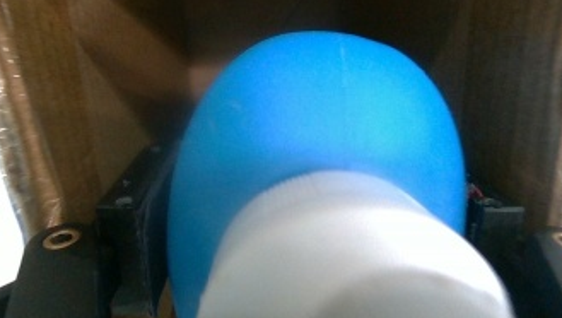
> I want to know how far the spot at pixel 516,69 is from the camera. (Unit: centimeters) Return JSON.
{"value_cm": 7.7}
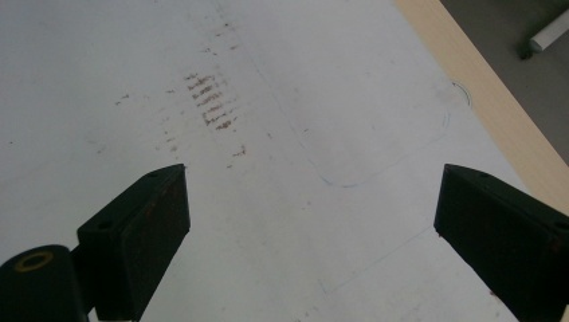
> I want to know how far the spot at pixel 418,192 is from the camera. (Unit: centimeters) Return JSON.
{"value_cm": 30.6}
